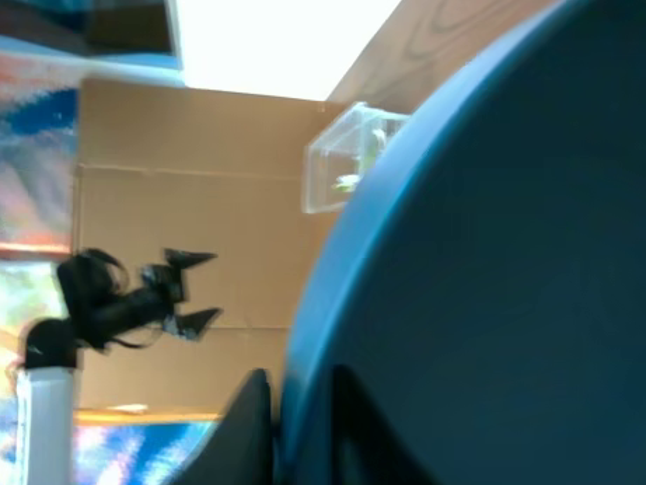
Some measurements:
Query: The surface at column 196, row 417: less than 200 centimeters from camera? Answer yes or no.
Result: Yes.
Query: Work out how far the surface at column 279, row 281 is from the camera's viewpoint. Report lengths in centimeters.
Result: 119.5 centimeters.
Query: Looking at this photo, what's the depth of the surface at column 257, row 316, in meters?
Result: 1.176 meters.
